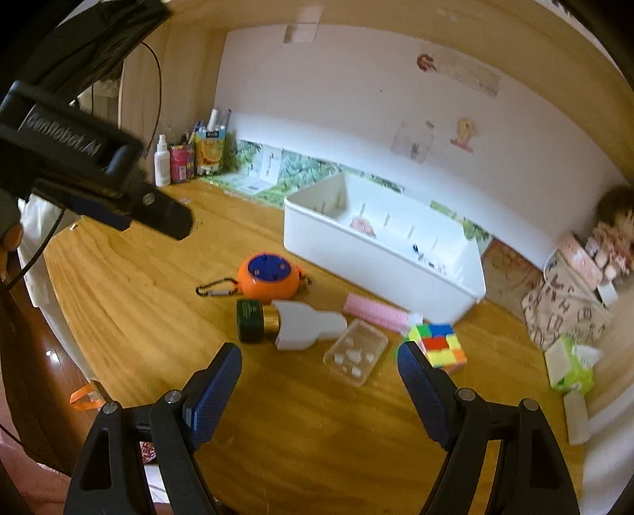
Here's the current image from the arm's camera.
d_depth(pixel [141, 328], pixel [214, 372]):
14cm
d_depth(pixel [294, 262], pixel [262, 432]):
19cm
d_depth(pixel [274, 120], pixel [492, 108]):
21cm
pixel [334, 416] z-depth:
21cm
